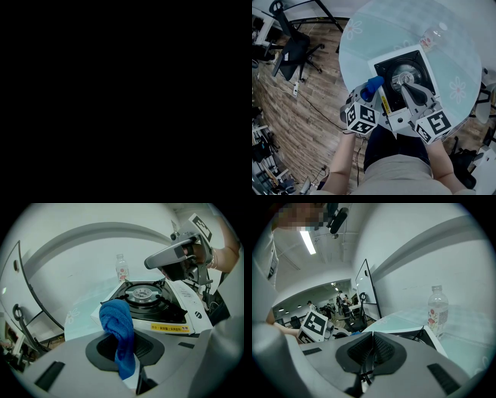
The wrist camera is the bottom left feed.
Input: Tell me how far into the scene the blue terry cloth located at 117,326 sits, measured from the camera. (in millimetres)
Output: It's roughly 78 mm from the lens.
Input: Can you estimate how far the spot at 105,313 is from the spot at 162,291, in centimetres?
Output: Roughly 18.9 cm in a straight line.
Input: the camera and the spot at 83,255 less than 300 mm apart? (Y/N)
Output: N
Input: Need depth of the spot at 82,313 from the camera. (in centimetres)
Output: Depth: 29.7 cm.
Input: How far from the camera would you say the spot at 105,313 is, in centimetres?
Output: Around 8.5 cm.
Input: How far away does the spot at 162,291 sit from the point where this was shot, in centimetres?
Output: Somewhere near 17.1 cm.
